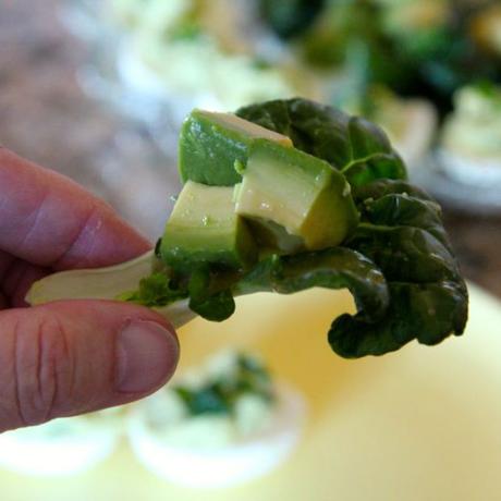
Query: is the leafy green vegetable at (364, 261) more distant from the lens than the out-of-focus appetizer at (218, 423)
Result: No.
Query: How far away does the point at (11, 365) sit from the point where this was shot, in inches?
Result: 10 inches.
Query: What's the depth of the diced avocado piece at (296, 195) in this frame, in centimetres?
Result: 24 centimetres.
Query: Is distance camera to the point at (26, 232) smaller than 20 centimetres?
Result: No.
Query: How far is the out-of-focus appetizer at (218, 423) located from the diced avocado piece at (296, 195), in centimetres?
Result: 17 centimetres.
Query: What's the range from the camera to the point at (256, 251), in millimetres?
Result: 252 millimetres.
